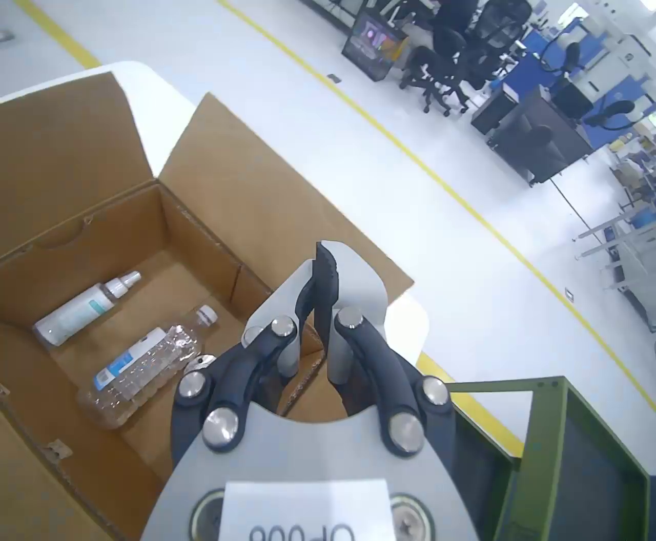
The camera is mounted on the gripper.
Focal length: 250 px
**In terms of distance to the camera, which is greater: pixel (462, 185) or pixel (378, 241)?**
pixel (462, 185)

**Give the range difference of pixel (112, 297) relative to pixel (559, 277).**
-1786 millimeters

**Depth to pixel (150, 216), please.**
337 millimeters

